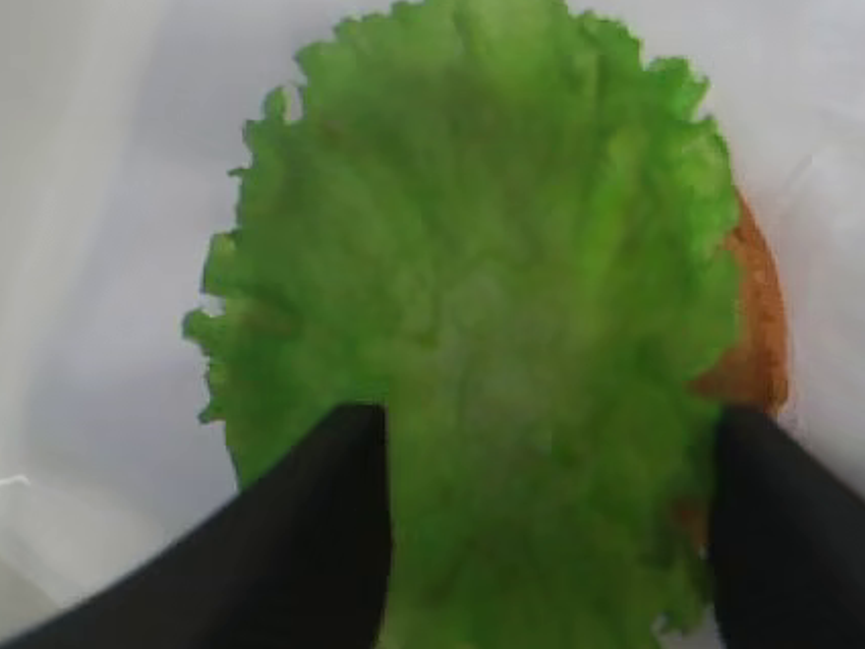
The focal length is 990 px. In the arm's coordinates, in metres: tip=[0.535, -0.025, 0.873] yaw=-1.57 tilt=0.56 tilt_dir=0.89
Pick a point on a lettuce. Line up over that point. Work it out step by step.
Lettuce: at (479, 344)
Going straight down, the gripper lands at: (630, 417)
Error right in the image ≈ -0.025 m
Error up in the image ≈ 0.009 m
Image right, in the arm's axes = (cos(yaw), sin(yaw)) = (cos(-1.57), sin(-1.57)) = (0.001, -1.000)
Image up, in the arm's axes = (-sin(yaw), cos(yaw)) = (1.000, 0.001)
Move = error right × image right + error up × image up = -0.025 × (0.001, -1.000) + 0.009 × (1.000, 0.001) = (0.009, 0.025) m
New position = tip + move = (0.535, -0.025) + (0.009, 0.025) = (0.544, 0.000) m
Distance to move = √(0.009² + 0.025²) = 0.027 m
Lined up to begin with (within 0.02 m)? 0.027 ≥ 0.02, so no
